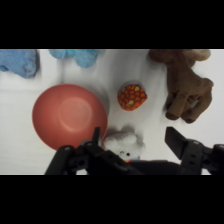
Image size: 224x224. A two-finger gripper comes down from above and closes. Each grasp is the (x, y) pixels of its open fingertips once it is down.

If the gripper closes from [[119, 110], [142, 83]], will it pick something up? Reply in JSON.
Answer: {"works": true}

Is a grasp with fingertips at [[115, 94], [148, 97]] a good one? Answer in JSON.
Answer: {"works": true}

